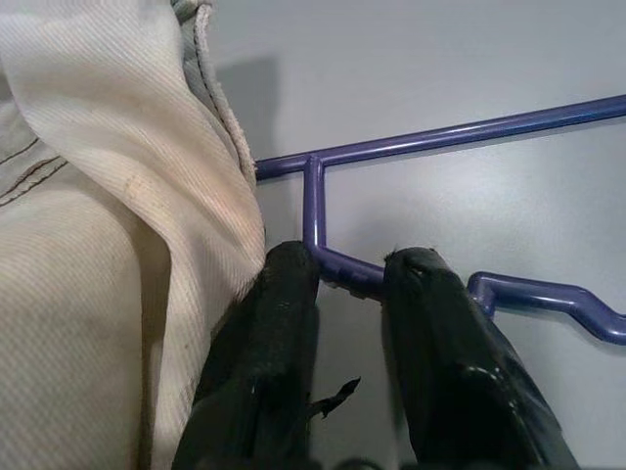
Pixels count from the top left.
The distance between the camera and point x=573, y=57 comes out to 14.6 centimetres.
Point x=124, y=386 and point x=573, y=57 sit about 17.7 centimetres from each other.
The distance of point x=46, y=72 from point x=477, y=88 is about 13.7 centimetres.
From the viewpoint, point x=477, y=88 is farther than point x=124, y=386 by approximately 8.4 centimetres.
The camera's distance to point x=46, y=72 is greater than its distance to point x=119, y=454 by 2.1 centimetres.
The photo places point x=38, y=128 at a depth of 8.5 centimetres.
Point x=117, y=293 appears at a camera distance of 6.7 centimetres.
